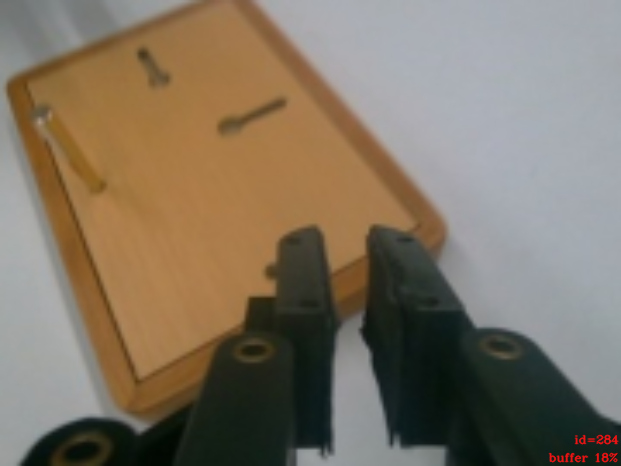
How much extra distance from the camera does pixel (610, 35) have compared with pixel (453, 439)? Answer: 16.4 cm
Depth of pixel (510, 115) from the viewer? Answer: 21.7 cm
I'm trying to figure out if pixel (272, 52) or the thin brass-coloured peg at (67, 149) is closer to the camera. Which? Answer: The thin brass-coloured peg at (67, 149)
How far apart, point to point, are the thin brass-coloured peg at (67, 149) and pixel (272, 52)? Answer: 9.6 cm
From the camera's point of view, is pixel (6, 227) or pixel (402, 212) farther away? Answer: Pixel (6, 227)
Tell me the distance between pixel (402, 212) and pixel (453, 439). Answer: 11.0 cm
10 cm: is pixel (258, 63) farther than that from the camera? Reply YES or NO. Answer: YES
